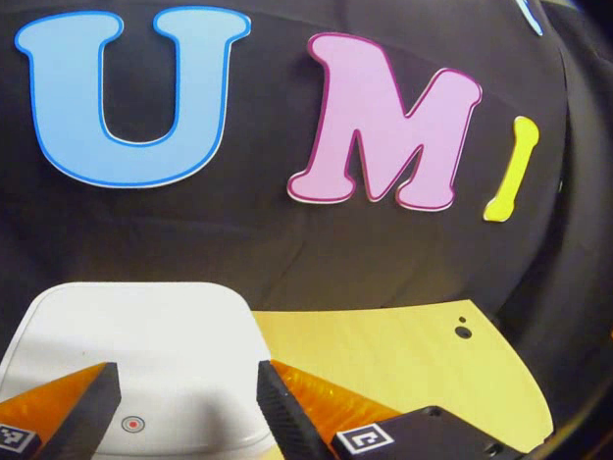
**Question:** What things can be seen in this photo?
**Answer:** Colourful letters, dark cloth, a white rounded object, a yellowish board, gripper fingers

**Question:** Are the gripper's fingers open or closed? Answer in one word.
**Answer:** Open

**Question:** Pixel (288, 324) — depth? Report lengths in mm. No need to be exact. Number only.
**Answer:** 674

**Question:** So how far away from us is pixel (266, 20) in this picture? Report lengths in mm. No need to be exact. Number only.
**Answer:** 334

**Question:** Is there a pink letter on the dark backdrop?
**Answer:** Yes, a pink letter M is on the dark backdrop.

